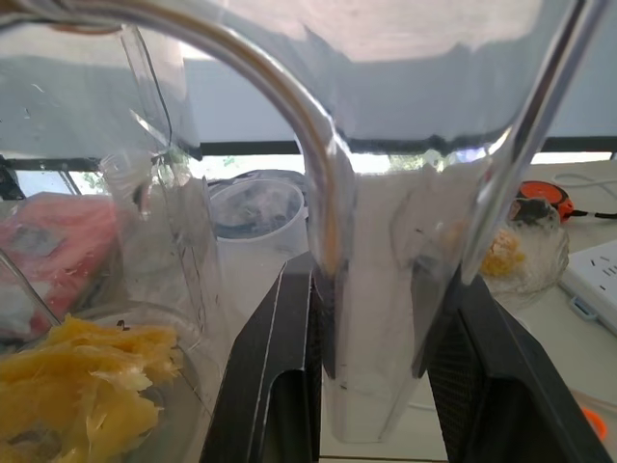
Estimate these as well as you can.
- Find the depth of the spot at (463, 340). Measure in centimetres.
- The depth is 6.4 centimetres.
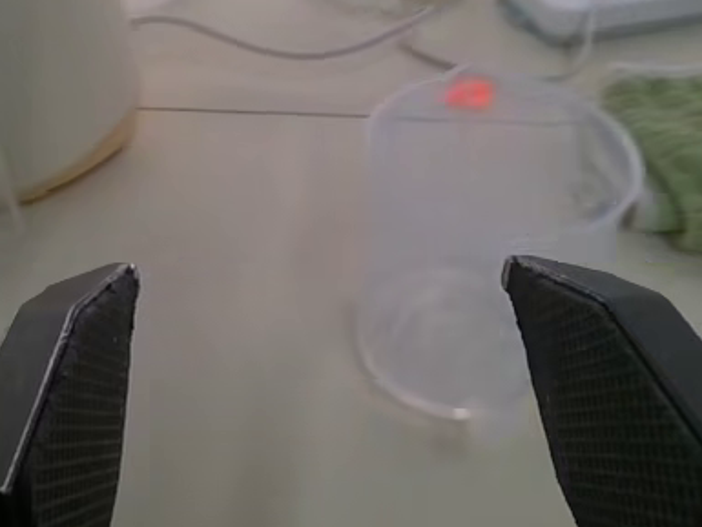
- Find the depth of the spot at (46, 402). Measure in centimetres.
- The depth is 6.2 centimetres.
